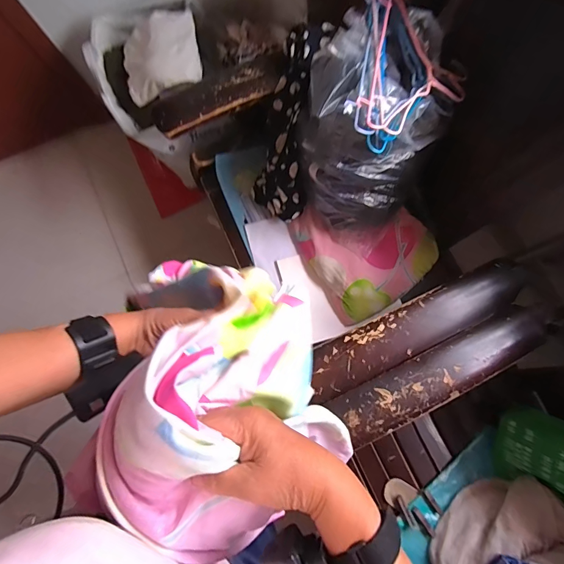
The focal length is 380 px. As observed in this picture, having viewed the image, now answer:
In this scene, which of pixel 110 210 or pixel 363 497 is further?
pixel 110 210

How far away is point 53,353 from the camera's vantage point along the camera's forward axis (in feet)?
1.15

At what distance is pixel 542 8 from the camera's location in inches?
22.79

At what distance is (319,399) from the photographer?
0.68 metres

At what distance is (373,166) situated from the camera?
0.75m

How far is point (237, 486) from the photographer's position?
286mm

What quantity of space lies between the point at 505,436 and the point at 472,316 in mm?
344

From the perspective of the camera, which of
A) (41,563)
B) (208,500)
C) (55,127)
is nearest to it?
(41,563)

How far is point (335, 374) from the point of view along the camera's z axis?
680 millimetres

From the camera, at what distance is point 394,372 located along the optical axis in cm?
67.3

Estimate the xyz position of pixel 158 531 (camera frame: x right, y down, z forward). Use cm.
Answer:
(-9.4, 19.2, 30.5)

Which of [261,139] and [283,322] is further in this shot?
[261,139]

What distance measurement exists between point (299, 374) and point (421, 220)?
631 mm

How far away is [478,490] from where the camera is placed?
0.84m

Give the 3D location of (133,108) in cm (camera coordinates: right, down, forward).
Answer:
(-37.0, -43.5, 93.7)

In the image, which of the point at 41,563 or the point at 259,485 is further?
the point at 259,485

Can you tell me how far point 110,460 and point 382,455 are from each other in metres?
0.70

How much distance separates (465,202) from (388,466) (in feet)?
2.02

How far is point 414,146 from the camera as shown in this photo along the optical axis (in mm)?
707

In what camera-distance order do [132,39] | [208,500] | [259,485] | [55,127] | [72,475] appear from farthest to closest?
[55,127] → [132,39] → [72,475] → [208,500] → [259,485]

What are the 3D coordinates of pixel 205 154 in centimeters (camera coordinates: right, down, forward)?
(-20.6, -34.4, 100.9)

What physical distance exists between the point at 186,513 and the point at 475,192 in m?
0.79

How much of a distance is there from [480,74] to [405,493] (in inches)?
34.68
